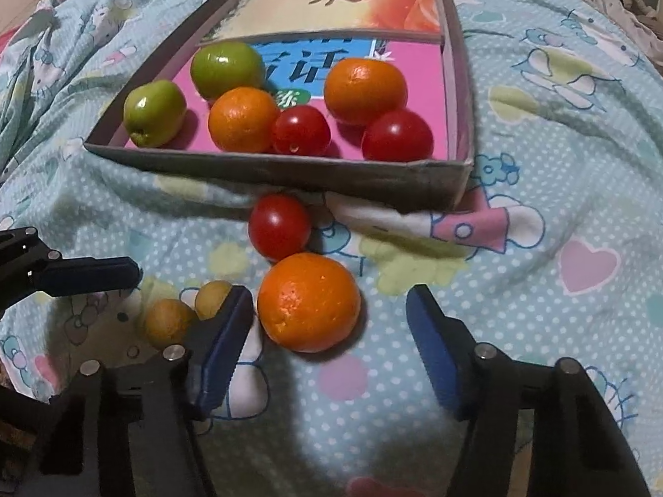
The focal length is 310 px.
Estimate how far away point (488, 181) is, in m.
0.137
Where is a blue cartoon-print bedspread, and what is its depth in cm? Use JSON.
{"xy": [559, 160], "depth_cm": 13.8}
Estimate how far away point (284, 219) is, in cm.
12.5
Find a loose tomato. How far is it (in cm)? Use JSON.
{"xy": [279, 226], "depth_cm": 12.4}
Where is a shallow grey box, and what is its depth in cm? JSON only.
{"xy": [284, 166], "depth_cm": 11.8}
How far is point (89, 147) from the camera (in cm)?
14.9
